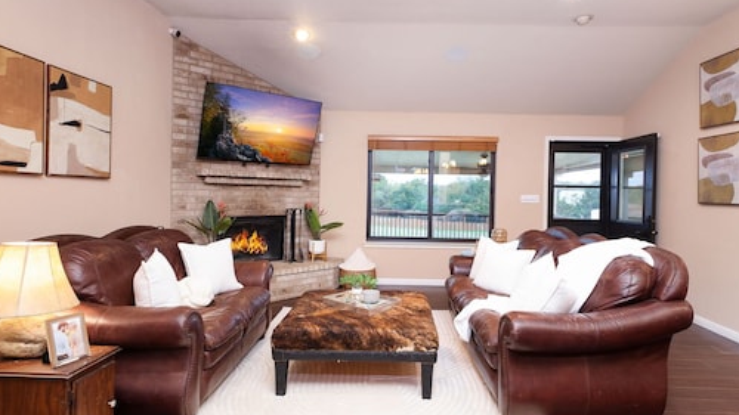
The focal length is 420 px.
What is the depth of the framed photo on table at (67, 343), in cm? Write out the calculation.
Opposite edges: (67, 314), (67, 364)
Actual size ≈ 23.0 cm
Size in pixels = 364 - 314 = 50 px
Depth = focal length · actual size / size in pixels = 420 · 23.0 / 50 = 193.2 cm
